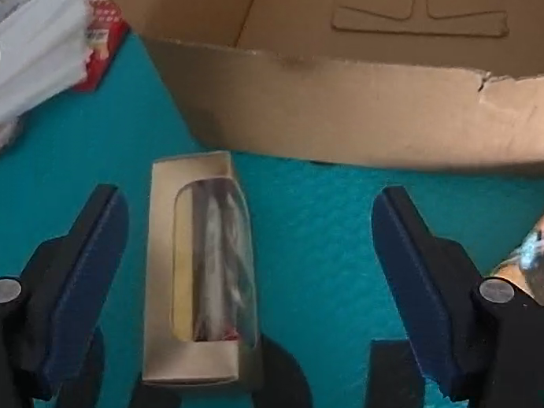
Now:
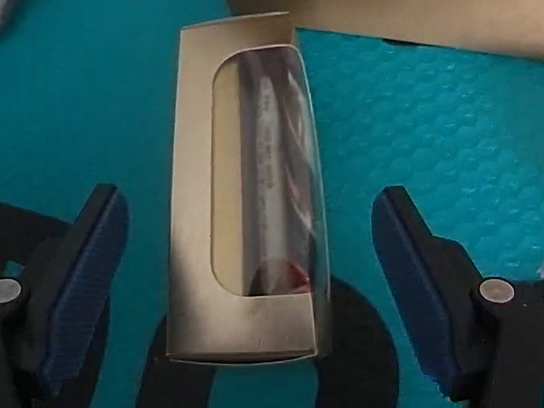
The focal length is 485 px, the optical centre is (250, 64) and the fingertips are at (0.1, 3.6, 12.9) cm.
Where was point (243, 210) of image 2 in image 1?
[194, 287]
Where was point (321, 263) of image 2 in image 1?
[248, 323]
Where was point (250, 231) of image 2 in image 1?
[198, 301]
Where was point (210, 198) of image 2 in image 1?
[173, 279]
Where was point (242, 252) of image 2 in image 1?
[193, 314]
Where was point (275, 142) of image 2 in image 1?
[217, 243]
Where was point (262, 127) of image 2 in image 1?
[208, 232]
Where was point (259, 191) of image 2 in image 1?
[205, 275]
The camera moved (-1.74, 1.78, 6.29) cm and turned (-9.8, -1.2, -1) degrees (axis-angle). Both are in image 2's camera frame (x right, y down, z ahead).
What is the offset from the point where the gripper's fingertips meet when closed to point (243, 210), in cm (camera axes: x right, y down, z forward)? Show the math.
Same point in image 1: (194, 287)
Lens distortion: too large to triangulate
Depth ≈ 11.6 cm
Right of the camera = (x - centre x) * depth / focal length = (243 - 250) * 11.6 / 485 = -0.2 cm
Down from the camera = (y - centre y) * depth / focal length = (210 - 64) * 11.6 / 485 = 3.5 cm
Offset = (right, down, depth) - fingertips = (-0.2, 3.5, 11.6) - (0.1, 3.6, 12.9) = (-0.3, -0.1, -1.3) cm
Between the fingers? yes
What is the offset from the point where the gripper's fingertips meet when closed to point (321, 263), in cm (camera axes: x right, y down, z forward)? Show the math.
Same point in image 1: (248, 323)
Lens distortion: too large to triangulate
Depth ≈ 11.1 cm
Right of the camera ≈ 1.7 cm
Down from the camera ≈ 4.9 cm
Offset = (right, down, depth) - fingertips = (1.7, 4.9, 11.1) - (0.1, 3.6, 12.9) = (1.6, 1.3, -1.8) cm
Between the fingers? yes
